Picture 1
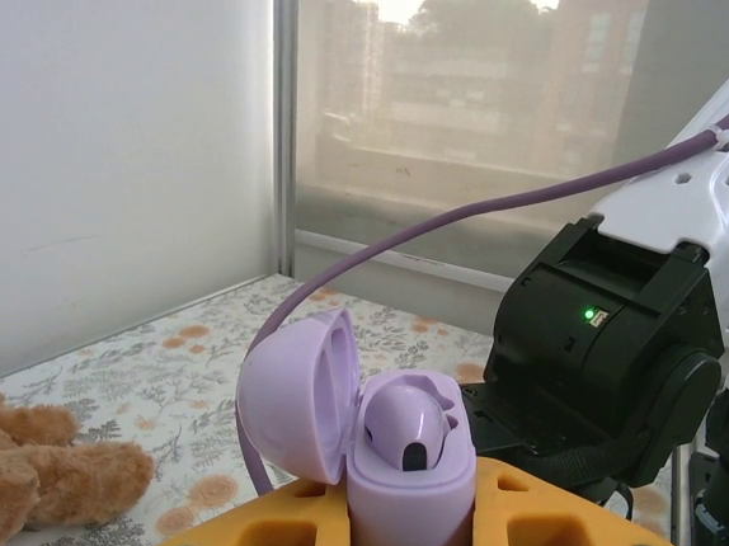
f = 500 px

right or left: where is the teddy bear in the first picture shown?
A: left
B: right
A
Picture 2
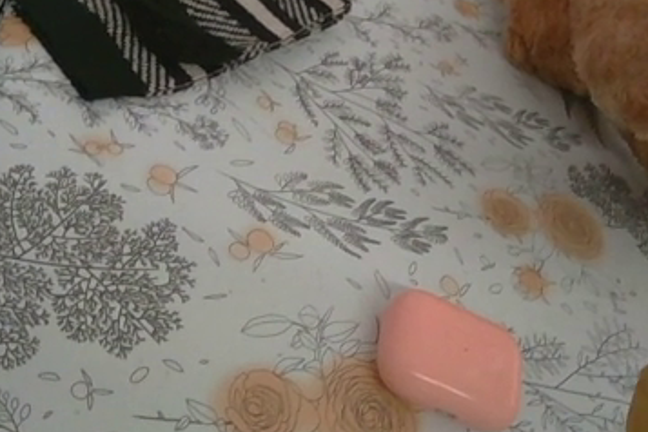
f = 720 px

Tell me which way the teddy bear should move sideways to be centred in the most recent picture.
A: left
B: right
A
